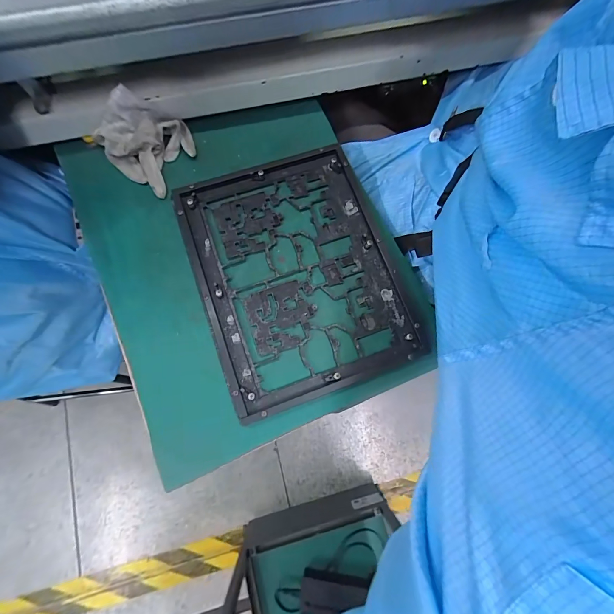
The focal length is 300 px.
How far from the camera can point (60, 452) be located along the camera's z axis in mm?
931

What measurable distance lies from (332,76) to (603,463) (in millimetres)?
535

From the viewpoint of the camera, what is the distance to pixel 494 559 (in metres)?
0.174

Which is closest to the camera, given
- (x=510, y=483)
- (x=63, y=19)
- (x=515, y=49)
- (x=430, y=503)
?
(x=510, y=483)

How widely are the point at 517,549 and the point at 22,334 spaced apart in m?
0.647

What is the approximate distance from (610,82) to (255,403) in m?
0.385

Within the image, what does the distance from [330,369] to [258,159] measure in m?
0.343

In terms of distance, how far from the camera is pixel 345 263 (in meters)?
0.426

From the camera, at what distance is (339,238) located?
1.424 ft

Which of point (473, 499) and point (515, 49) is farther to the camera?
point (515, 49)

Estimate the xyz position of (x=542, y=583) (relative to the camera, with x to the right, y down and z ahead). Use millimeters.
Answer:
(119, 140, 151)

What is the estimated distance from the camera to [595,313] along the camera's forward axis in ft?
0.511

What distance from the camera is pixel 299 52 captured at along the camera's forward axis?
43.9 cm

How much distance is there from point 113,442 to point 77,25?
1.035 metres

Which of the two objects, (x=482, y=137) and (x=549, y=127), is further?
(x=482, y=137)

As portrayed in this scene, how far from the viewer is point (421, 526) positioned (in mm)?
236

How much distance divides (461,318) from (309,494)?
87.5 cm

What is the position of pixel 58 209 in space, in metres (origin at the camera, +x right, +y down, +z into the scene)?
(-0.395, -0.155, 0.474)

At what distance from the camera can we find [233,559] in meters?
0.873

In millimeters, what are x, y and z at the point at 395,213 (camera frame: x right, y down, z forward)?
(139, -145, 465)

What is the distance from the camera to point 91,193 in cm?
44.3

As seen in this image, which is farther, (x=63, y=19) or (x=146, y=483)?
(x=146, y=483)

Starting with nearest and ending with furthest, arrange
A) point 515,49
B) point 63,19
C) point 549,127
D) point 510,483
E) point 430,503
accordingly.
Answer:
point 510,483, point 549,127, point 430,503, point 63,19, point 515,49
